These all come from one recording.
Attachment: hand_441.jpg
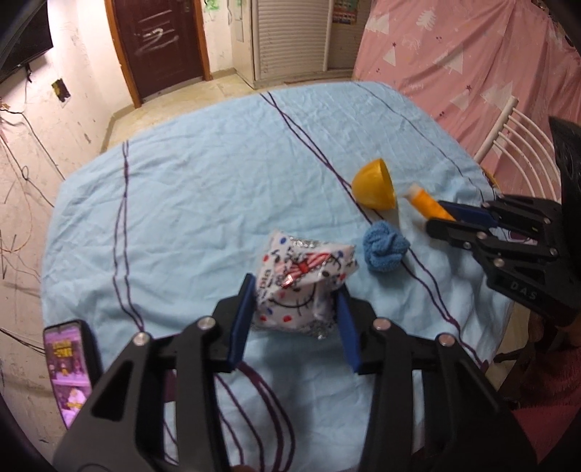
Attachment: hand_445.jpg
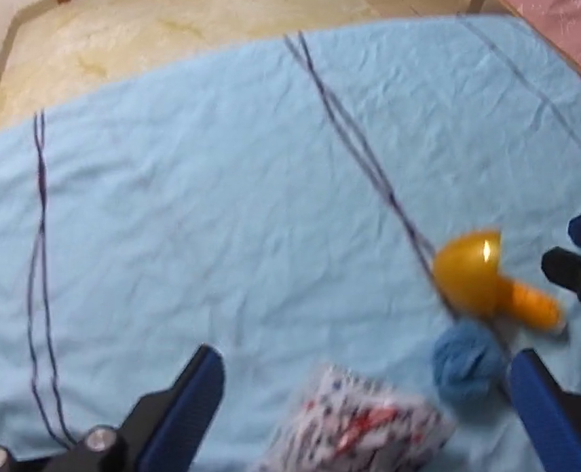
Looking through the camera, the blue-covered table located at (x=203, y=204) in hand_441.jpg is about 7 inches away.
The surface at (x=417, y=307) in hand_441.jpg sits 5 inches from the camera.
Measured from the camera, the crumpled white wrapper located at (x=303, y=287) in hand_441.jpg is 4 inches away.
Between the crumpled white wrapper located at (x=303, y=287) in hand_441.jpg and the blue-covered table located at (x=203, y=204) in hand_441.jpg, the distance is 5 inches.
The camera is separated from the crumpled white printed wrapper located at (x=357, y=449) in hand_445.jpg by 5 inches.
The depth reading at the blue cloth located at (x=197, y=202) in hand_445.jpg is 9 inches.
